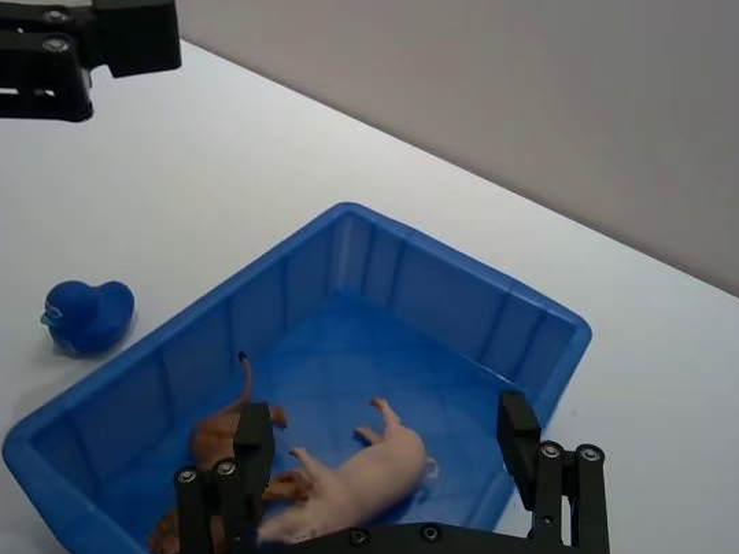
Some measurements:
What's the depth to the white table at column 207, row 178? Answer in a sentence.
From the look of it, the white table at column 207, row 178 is 48.7 centimetres from the camera.
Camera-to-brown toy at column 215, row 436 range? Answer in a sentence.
From the viewpoint of this photo, the brown toy at column 215, row 436 is 27.2 centimetres away.
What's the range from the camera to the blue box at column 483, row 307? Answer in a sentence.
From the viewpoint of this photo, the blue box at column 483, row 307 is 33.7 centimetres away.
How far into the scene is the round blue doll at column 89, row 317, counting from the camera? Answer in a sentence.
Looking through the camera, the round blue doll at column 89, row 317 is about 31.5 centimetres away.
